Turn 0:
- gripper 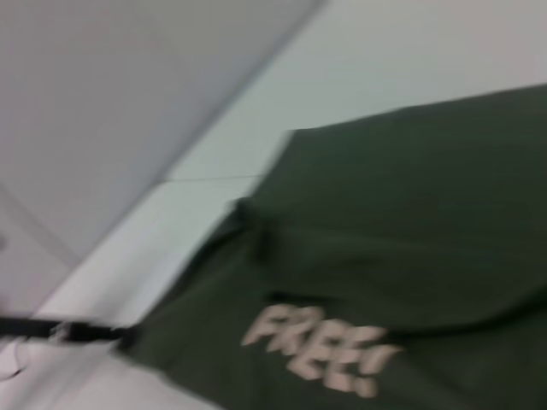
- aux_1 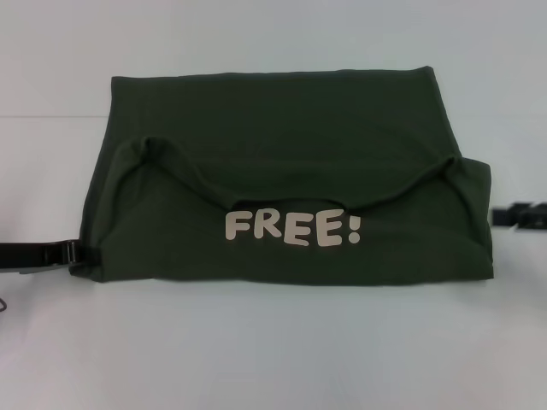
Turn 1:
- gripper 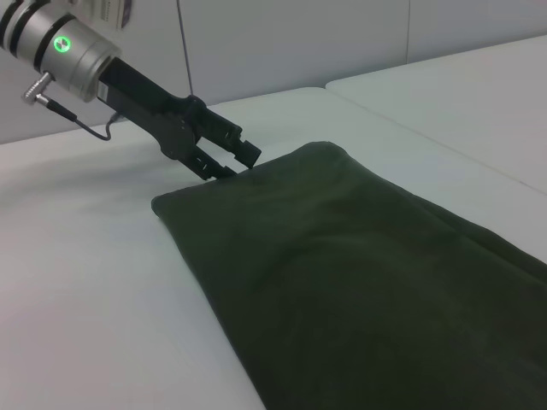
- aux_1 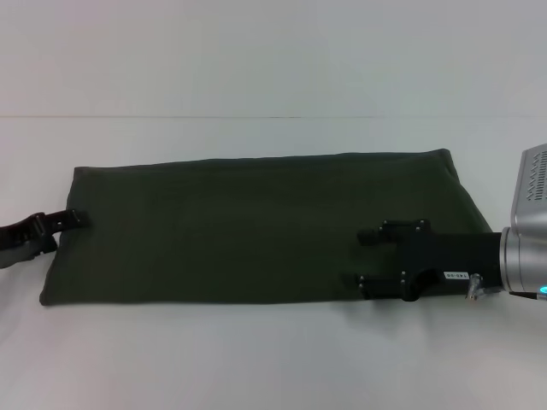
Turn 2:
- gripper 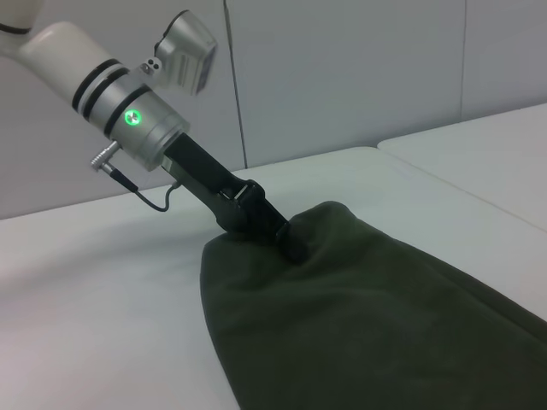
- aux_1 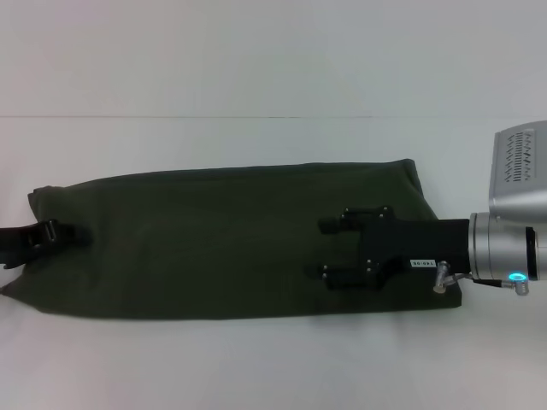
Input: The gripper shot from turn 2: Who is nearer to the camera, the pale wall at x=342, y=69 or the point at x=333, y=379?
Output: the point at x=333, y=379
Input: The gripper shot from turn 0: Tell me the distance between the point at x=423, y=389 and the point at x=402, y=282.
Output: roughly 3.9 inches
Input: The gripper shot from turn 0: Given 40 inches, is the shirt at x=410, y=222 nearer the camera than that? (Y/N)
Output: Y
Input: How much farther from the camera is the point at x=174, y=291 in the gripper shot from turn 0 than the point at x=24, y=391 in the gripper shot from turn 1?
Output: 12.5 inches
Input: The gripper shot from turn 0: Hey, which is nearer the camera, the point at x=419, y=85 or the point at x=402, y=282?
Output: the point at x=402, y=282
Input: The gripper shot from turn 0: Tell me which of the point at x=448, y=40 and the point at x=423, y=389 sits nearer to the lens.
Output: the point at x=423, y=389
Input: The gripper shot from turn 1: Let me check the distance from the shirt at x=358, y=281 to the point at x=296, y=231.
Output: roughly 3.2 inches
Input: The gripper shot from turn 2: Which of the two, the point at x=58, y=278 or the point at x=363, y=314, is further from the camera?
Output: the point at x=58, y=278
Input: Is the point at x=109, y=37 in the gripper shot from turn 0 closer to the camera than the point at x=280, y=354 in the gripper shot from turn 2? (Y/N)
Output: N
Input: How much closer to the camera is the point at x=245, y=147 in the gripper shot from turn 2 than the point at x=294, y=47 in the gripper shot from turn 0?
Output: 14.8 inches
